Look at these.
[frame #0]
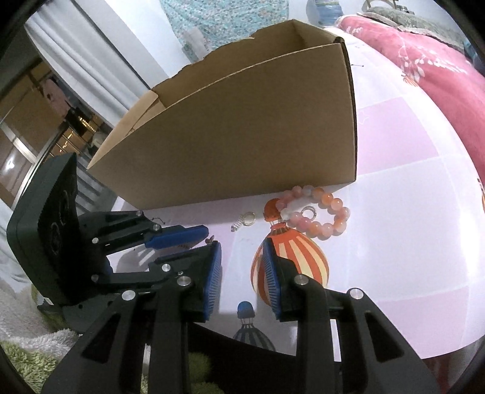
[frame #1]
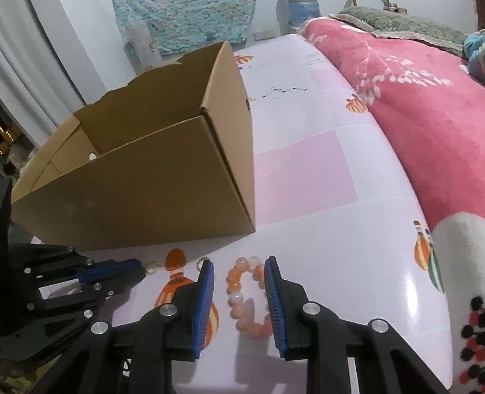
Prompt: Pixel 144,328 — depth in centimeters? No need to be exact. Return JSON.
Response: {"estimate_cm": 6}

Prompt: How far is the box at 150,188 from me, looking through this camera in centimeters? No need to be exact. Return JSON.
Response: {"estimate_cm": 14}

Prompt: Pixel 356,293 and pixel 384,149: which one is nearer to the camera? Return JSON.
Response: {"estimate": "pixel 356,293"}

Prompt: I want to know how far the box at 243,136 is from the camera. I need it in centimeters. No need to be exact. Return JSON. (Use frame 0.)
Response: {"estimate_cm": 11}

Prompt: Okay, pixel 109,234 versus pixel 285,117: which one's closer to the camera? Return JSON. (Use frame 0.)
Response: {"estimate": "pixel 285,117"}

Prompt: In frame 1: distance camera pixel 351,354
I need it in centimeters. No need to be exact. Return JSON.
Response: {"estimate_cm": 6}

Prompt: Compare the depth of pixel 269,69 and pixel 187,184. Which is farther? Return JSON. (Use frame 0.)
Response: {"estimate": "pixel 187,184"}

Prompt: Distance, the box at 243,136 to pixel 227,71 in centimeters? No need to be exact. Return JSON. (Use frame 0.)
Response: {"estimate_cm": 23}

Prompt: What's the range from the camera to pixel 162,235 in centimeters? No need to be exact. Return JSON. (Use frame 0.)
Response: {"estimate_cm": 15}

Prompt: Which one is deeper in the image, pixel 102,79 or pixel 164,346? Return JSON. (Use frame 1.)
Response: {"estimate": "pixel 102,79"}

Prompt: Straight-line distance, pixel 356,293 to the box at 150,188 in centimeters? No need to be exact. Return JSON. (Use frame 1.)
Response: {"estimate_cm": 15}

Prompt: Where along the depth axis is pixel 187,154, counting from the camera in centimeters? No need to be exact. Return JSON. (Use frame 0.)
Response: {"estimate_cm": 14}

